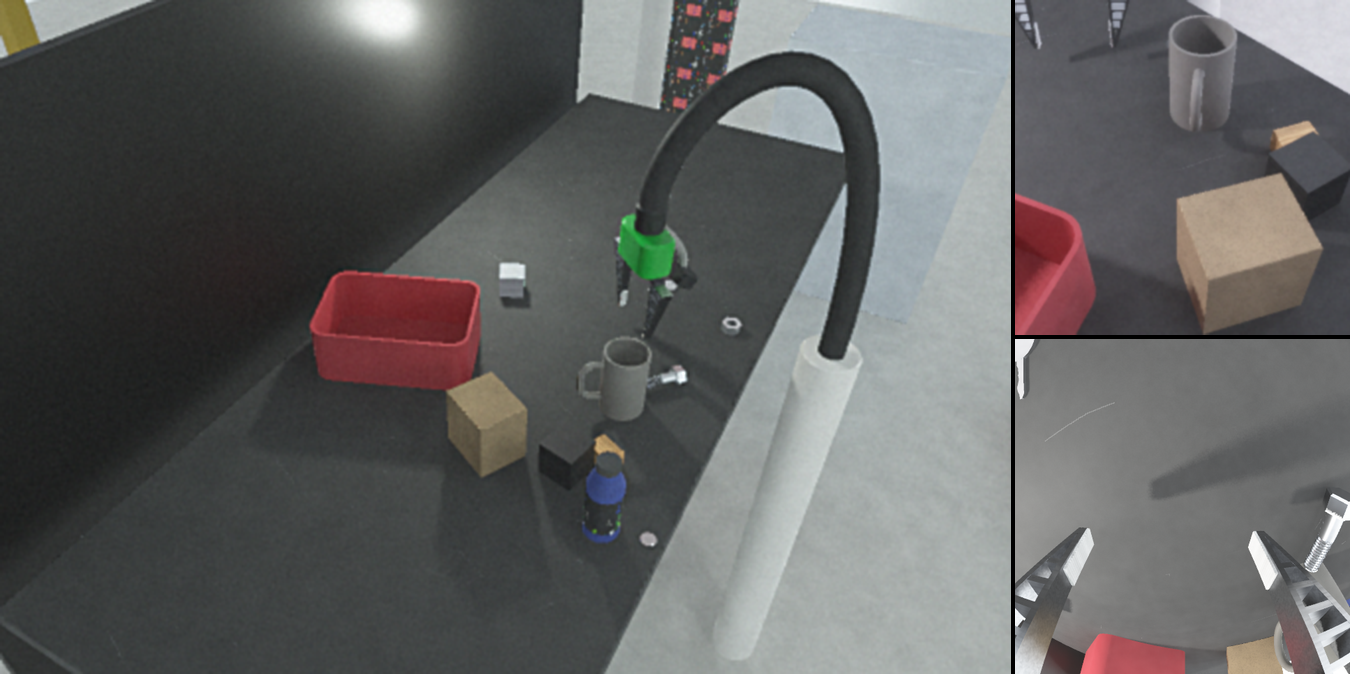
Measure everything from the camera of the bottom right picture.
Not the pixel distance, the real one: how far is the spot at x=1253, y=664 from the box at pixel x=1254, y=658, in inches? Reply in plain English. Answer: The real-world distance between the spot at x=1253, y=664 and the box at pixel x=1254, y=658 is approximately 0.5 in.
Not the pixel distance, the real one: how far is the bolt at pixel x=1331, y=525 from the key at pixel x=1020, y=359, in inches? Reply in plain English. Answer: The real-world distance between the bolt at pixel x=1331, y=525 and the key at pixel x=1020, y=359 is approximately 9.2 in.
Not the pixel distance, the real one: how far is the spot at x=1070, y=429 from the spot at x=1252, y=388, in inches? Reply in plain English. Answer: The real-world distance between the spot at x=1070, y=429 and the spot at x=1252, y=388 is approximately 4.0 in.
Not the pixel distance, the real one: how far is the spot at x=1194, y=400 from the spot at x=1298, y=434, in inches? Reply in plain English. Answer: The real-world distance between the spot at x=1194, y=400 and the spot at x=1298, y=434 is approximately 2.5 in.
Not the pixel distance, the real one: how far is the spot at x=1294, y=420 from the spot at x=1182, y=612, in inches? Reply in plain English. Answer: The real-world distance between the spot at x=1294, y=420 and the spot at x=1182, y=612 is approximately 7.8 in.
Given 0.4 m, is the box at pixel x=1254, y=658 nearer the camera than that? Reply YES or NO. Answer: YES
